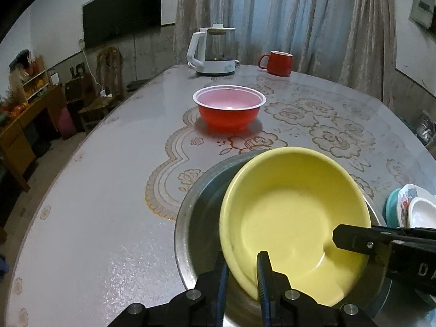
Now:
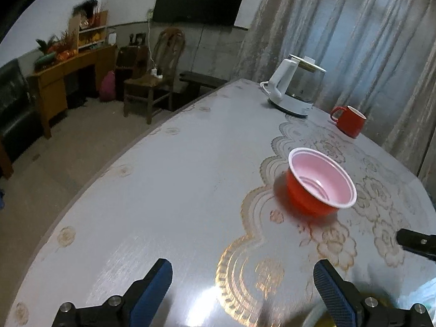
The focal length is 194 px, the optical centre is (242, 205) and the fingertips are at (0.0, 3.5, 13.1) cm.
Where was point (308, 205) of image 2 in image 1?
[221, 122]
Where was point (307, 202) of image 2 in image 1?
[216, 119]
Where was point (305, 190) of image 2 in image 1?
[212, 109]
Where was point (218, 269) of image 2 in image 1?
[145, 189]
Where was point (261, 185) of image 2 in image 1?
[183, 126]
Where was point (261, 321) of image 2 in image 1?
[183, 211]
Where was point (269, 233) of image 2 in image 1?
[190, 153]
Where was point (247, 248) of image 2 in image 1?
[170, 167]
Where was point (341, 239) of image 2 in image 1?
[268, 143]
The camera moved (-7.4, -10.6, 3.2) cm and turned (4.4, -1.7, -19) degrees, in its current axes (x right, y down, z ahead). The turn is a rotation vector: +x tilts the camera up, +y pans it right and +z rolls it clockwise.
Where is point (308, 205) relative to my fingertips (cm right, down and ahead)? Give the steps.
Match in image 1: (221, 122)
Lens distortion: too large to triangulate
Depth ~ 24.5 cm
Right of the camera ~ 8.6 cm
Down from the camera ~ 0.0 cm
From the fingertips = (right, down, depth) - fingertips = (8.6, 0.0, 24.5) - (0.0, 3.5, 13.1) = (8.6, -3.5, 11.4) cm
Between the fingers? no
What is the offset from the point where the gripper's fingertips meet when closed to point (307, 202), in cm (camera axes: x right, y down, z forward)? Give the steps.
Match in image 1: (216, 119)
Lens distortion: too large to triangulate
Depth ~ 23.9 cm
Right of the camera ~ 8.4 cm
Down from the camera ~ -0.4 cm
From the fingertips = (right, down, depth) - fingertips = (8.4, -0.4, 23.9) - (0.0, 3.5, 13.1) = (8.4, -3.9, 10.8) cm
Between the fingers? no
